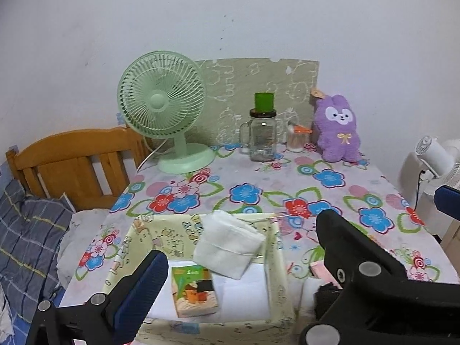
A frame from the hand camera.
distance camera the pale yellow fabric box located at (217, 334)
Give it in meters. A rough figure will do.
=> Approx. 0.16 meters.
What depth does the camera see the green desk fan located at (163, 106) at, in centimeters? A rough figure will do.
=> Approx. 43 centimeters.
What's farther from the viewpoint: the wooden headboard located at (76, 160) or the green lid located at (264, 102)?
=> The wooden headboard.
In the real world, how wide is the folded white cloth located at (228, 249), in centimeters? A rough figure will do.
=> Approx. 7 centimeters.
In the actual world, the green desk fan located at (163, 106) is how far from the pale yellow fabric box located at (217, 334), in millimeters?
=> Approx. 444 millimeters.
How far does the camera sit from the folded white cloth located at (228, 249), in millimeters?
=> Approx. 268 millimeters.
